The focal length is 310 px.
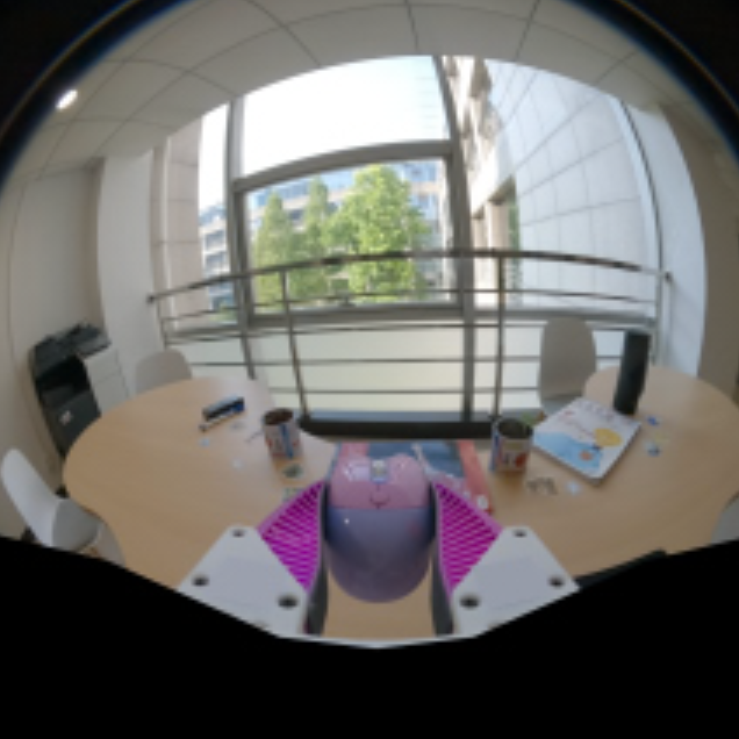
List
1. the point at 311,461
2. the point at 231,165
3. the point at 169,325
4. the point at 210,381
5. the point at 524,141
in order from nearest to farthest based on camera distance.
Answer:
the point at 311,461
the point at 210,381
the point at 524,141
the point at 231,165
the point at 169,325

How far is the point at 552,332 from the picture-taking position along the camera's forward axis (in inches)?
49.00

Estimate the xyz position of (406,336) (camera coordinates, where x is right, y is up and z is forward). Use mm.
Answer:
(224, 204, 1859)

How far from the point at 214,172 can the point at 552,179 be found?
2.53m

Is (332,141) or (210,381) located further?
(332,141)

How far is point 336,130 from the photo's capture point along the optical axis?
151.2 cm

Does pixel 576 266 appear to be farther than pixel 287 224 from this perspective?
No

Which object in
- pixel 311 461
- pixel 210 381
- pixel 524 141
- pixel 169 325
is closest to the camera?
pixel 311 461

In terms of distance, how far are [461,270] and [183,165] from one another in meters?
2.51

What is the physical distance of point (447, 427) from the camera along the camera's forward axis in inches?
72.22

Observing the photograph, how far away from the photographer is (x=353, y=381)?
201.6cm

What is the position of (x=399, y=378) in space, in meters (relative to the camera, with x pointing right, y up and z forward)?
(0.189, -0.055, 1.951)

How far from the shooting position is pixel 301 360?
6.634 feet

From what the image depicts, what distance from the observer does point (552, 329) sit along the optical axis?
1.25m

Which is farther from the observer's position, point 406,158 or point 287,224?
point 287,224

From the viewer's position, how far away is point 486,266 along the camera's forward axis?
163.6cm

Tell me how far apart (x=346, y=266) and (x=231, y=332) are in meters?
1.02

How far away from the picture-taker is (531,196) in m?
1.58

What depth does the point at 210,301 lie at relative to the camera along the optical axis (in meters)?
2.08

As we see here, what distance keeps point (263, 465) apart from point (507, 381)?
164.2 cm

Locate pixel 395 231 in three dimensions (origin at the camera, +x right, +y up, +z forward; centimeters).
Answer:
(15.2, 82.2, 168.8)

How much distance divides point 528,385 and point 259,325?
73.95 inches

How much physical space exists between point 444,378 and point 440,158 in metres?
1.39
